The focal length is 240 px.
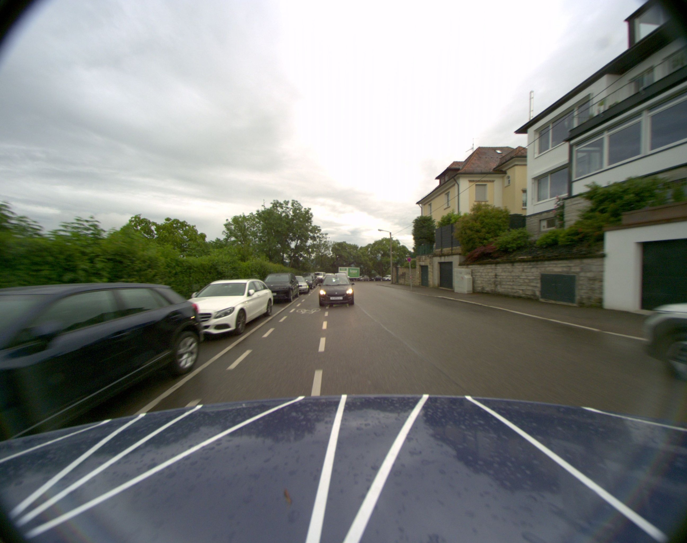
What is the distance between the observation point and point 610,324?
6.97 m

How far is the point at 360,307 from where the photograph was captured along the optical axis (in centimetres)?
1124

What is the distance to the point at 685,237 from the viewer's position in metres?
6.26

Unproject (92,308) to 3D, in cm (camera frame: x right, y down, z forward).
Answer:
(-282, 38, 270)

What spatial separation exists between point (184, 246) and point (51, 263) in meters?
25.9

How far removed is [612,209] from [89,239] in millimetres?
16720

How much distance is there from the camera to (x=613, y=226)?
8.43 meters

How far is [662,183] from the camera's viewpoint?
8097 millimetres

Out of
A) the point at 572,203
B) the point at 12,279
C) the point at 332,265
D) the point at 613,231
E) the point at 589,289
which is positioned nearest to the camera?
the point at 12,279

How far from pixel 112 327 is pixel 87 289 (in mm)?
5225

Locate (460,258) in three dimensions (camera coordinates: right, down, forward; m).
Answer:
(8.34, -1.12, 17.42)

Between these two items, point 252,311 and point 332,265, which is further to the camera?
point 332,265

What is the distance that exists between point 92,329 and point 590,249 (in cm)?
1369

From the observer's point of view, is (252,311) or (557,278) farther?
(557,278)

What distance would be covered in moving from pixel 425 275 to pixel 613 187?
15677 mm

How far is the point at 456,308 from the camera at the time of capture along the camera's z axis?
1066 centimetres

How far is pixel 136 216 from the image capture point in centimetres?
2529

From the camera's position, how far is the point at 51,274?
545cm

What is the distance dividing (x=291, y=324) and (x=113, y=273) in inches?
206

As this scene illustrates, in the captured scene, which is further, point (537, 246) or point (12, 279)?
point (537, 246)

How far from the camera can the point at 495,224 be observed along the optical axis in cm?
1481

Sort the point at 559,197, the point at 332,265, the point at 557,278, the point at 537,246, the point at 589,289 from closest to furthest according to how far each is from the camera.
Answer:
1. the point at 589,289
2. the point at 557,278
3. the point at 537,246
4. the point at 559,197
5. the point at 332,265

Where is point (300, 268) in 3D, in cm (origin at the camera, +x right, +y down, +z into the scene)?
(-803, -107, 4414)
